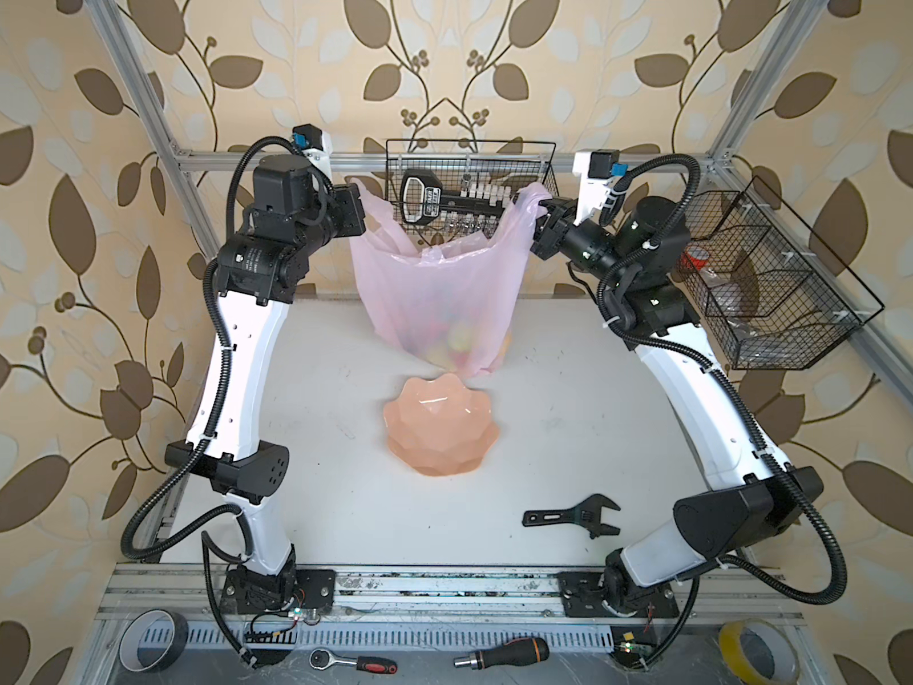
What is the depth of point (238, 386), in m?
0.45
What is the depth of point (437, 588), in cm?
76.2
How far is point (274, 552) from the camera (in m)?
0.63
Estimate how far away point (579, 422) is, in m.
0.97
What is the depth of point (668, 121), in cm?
87.9
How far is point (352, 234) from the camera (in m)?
0.59
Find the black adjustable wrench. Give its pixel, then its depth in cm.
(588, 511), 83.7 cm
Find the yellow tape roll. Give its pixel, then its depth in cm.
(754, 650), 70.4 cm
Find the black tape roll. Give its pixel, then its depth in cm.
(149, 640), 71.5 cm
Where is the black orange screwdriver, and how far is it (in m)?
(518, 650), 0.690 m
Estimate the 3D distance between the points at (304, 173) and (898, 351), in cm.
82.4
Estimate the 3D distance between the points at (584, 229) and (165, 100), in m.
0.86
